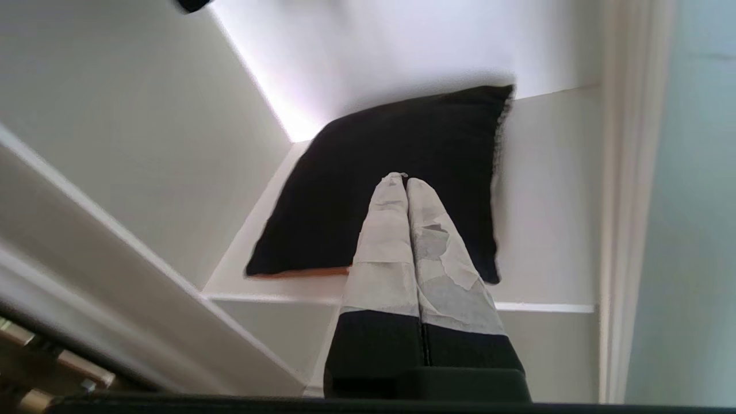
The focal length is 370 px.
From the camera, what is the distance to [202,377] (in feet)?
2.469

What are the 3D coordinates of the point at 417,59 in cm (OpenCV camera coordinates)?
(9.5, -30.1, 75.0)

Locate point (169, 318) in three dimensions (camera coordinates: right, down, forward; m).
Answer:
(-0.385, 0.212, 0.708)

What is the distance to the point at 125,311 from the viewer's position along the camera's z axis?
63.5cm

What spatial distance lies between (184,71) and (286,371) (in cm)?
75.4

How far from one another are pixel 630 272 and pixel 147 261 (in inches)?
28.97

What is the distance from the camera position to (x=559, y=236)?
51.8cm

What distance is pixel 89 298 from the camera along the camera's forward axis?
1.937 ft

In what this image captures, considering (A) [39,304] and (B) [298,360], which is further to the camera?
(B) [298,360]

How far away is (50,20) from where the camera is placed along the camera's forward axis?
564 mm

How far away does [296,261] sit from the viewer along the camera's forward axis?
1.965 feet

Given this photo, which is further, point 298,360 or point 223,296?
point 298,360

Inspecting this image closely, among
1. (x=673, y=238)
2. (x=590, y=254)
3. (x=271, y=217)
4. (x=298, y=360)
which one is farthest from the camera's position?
(x=298, y=360)

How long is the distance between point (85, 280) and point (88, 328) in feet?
0.246

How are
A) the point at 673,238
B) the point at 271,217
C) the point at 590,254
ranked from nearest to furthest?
1. the point at 673,238
2. the point at 590,254
3. the point at 271,217

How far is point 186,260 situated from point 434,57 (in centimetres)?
64.0

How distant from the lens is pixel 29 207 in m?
0.532

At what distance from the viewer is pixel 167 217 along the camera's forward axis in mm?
711

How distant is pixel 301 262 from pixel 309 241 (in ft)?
0.117

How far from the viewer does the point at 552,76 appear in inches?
27.91

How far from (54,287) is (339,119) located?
56.2 centimetres

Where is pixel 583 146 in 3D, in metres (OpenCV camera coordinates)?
(0.345, -0.100, 0.595)

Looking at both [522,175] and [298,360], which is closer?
[522,175]
